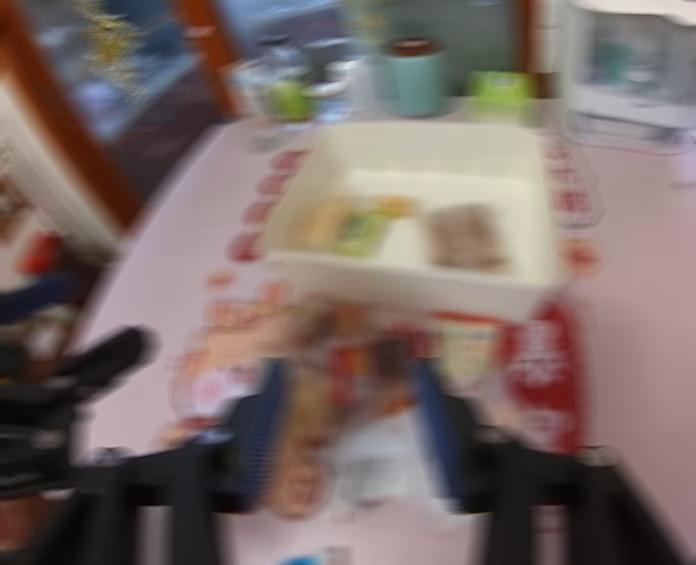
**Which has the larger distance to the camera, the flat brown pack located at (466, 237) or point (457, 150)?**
I'd go with point (457, 150).

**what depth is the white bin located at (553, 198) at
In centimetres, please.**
Estimated at 31.6 cm.

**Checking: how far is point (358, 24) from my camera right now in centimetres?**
56.6 cm.

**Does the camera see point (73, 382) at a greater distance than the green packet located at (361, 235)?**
No.

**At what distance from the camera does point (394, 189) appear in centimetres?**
Point (394, 189) sits about 49.5 cm away.

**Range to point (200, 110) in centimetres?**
About 85.7 cm from the camera.

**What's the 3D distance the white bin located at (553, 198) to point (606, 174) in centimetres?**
About 23.0 cm.

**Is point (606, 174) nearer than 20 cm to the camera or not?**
No.

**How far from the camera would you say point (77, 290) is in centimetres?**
Around 118.6 cm.

